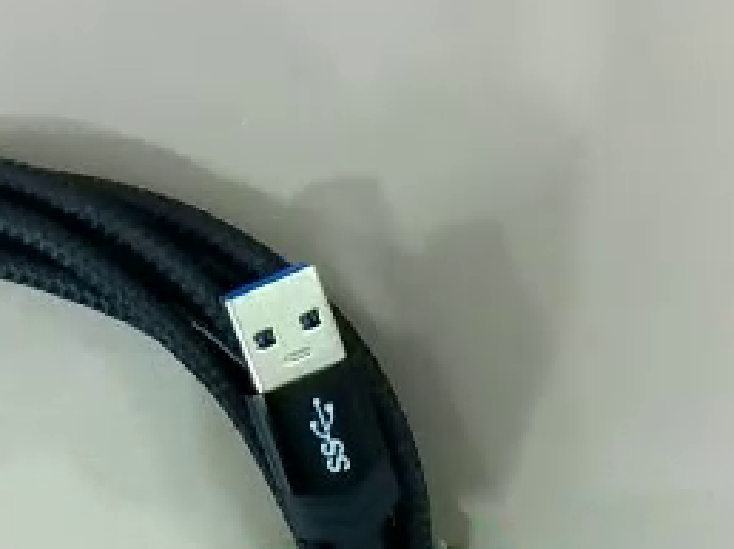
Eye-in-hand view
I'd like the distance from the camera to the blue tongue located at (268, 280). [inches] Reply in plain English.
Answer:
The depth of the blue tongue located at (268, 280) is 5.0 in.
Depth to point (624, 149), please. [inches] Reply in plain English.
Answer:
Measured from the camera, point (624, 149) is 5.2 in away.
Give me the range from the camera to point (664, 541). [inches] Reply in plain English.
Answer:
Relative to the camera, point (664, 541) sits at a depth of 5.9 in.
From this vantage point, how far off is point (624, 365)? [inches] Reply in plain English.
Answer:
The range from the camera to point (624, 365) is 5.6 in.
